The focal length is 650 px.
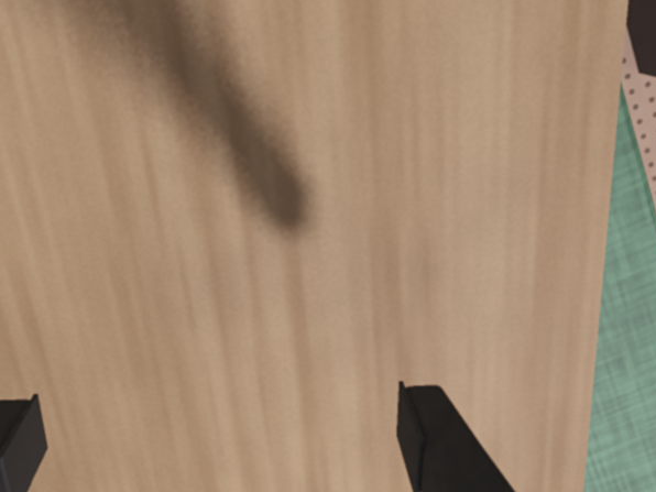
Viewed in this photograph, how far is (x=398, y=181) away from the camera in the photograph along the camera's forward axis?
0.135 meters

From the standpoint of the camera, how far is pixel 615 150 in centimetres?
13.8

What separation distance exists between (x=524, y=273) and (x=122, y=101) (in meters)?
0.092

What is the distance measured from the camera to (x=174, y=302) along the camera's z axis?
141mm

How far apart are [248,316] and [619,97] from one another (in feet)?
0.290

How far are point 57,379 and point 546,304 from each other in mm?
112

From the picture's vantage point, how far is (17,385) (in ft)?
0.475

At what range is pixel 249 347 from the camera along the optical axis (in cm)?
14.7

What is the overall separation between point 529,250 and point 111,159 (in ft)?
0.296

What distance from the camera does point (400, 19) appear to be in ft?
0.404

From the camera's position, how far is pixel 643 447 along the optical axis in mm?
168

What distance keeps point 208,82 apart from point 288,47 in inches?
0.66

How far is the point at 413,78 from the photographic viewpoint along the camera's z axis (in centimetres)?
12.8

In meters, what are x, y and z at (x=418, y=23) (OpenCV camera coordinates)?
(0.017, -0.042, 0.124)

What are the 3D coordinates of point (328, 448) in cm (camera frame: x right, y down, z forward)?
(0.0, 4.9, 15.9)

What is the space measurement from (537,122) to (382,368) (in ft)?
0.208

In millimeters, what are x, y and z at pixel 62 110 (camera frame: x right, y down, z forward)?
(-51, -26, 123)

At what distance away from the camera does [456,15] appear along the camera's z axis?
0.407ft
